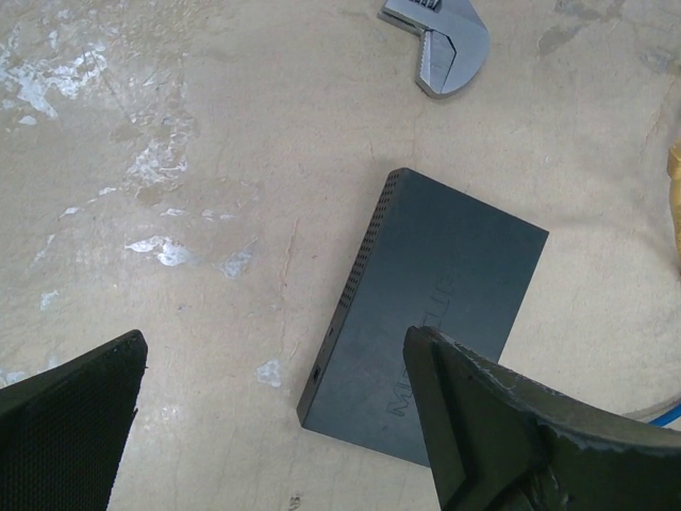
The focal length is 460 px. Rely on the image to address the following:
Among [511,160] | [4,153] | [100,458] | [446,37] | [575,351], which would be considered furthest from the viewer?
[575,351]

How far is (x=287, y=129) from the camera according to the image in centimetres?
26.8

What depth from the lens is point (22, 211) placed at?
0.238 m

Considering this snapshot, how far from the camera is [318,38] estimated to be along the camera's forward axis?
0.269 metres

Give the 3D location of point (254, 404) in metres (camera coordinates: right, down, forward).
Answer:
(-0.053, 0.090, 0.274)

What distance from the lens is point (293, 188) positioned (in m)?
0.271

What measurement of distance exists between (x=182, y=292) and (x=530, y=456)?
0.723ft

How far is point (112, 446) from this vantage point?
11.2 cm

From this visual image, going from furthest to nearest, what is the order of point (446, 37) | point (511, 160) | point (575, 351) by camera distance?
point (575, 351), point (511, 160), point (446, 37)

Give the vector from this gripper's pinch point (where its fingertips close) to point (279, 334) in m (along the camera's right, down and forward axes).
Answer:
(-0.019, 0.022, 0.128)

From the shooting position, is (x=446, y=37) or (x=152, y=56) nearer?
(x=152, y=56)

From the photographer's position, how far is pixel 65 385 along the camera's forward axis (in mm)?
88

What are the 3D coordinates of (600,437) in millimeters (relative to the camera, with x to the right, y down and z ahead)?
(37, 26, 66)

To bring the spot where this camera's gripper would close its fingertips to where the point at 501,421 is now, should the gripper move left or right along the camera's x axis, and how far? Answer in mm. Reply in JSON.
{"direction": "right", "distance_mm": 49}

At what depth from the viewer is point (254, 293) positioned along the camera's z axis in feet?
0.886

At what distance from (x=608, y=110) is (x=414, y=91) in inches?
5.35

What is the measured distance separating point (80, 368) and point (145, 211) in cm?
17.3

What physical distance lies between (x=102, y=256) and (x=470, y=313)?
21.5 centimetres

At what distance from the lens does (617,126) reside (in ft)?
1.042

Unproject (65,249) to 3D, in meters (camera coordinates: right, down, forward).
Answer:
(-0.154, -0.003, 0.244)

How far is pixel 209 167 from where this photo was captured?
25.9cm

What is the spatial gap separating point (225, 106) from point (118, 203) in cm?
8.2

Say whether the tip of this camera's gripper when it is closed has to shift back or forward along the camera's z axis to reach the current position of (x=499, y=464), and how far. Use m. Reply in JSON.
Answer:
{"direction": "back", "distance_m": 0.058}

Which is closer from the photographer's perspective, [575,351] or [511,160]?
[511,160]

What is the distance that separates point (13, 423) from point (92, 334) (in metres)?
0.201

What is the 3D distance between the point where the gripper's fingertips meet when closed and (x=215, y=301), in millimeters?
130
